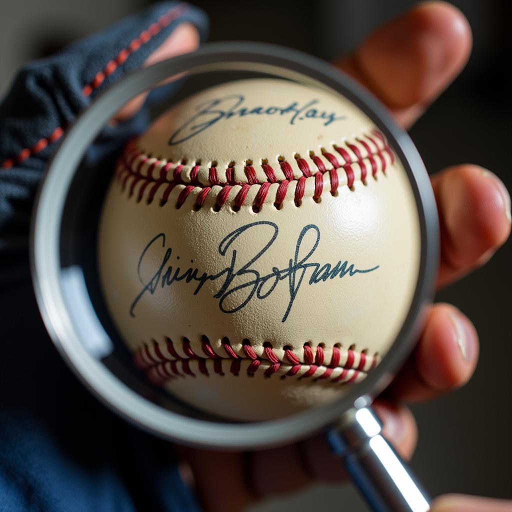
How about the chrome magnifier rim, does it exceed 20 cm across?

No.

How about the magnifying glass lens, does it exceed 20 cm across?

No.

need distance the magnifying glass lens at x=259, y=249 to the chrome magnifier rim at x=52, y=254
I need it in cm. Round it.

Approximately 5 cm.

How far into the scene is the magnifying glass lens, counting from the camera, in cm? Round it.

About 16 cm from the camera.

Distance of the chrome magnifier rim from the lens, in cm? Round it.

Around 17 cm.

